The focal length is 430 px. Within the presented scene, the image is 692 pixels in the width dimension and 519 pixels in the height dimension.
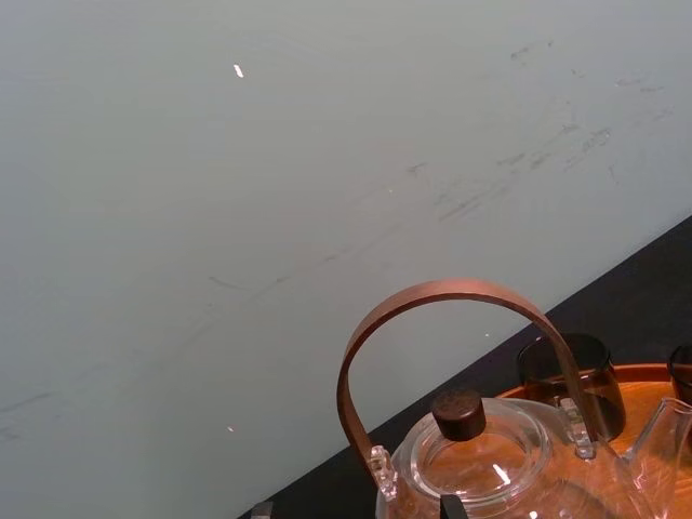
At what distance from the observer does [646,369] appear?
340 mm

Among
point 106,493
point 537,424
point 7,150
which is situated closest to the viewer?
point 537,424

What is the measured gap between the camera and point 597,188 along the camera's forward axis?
0.50m

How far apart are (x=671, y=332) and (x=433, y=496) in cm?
32.8

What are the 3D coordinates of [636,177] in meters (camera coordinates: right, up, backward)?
(0.344, 0.098, -0.511)

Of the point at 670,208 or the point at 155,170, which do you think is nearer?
the point at 155,170

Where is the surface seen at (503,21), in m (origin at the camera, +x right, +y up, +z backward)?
(0.151, 0.235, -0.418)

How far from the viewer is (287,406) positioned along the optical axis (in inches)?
18.20

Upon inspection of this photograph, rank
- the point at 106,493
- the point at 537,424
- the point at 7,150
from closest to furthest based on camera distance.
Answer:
the point at 537,424 < the point at 7,150 < the point at 106,493

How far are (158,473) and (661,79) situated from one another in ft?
2.32

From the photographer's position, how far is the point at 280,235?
0.41m

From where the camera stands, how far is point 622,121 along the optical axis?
486 millimetres

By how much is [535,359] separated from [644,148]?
334 millimetres

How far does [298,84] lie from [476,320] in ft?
1.03

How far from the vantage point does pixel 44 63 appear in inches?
13.26

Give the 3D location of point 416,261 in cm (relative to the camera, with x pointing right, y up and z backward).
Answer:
(7.1, -0.2, -45.8)

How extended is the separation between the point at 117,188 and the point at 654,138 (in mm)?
588

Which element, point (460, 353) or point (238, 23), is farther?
point (460, 353)

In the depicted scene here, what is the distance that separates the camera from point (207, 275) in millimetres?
406

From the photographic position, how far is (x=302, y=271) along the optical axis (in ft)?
1.40

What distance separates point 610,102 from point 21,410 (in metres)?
0.68

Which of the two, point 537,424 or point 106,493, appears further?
point 106,493

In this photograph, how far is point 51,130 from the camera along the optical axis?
13.72 inches
